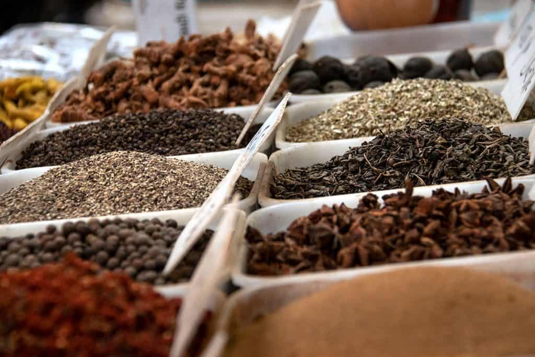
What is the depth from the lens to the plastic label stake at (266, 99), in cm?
175.6
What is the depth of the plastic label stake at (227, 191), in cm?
111.8
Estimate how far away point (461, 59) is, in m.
2.564
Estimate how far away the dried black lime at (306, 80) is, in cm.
242.4
